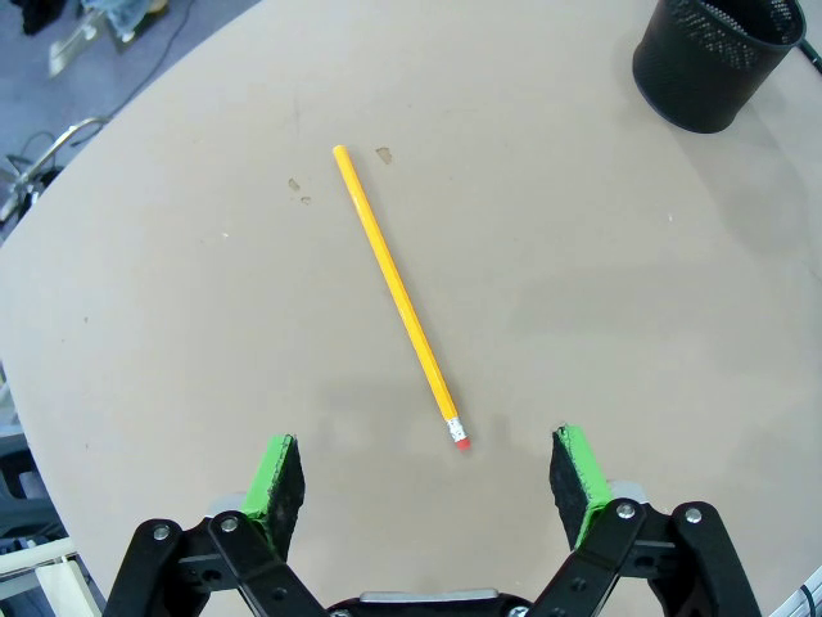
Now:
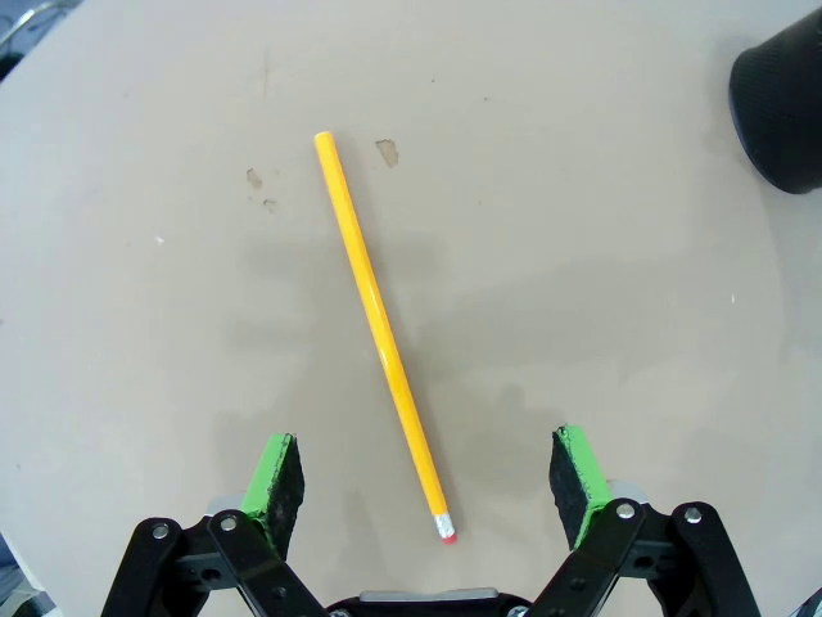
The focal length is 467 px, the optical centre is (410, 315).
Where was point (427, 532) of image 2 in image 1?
[442, 452]
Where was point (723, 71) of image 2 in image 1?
[629, 62]
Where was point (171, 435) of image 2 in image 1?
[226, 387]
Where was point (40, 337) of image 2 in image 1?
[118, 325]
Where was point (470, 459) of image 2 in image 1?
[471, 376]
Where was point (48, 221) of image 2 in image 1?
[131, 234]
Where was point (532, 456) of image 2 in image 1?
[523, 370]
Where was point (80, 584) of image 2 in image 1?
hidden
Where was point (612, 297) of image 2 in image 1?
[564, 233]
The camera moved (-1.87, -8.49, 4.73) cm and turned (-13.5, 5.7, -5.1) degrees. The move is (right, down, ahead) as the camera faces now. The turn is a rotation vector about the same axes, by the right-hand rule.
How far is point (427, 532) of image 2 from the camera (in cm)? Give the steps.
Match in image 1: (442, 452)
Lens distortion: too large to triangulate
Depth by eye ≈ 19.8 cm
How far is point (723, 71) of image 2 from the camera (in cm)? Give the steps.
Match in image 1: (629, 62)
Lens distortion: too large to triangulate
Depth by eye ≈ 16.8 cm
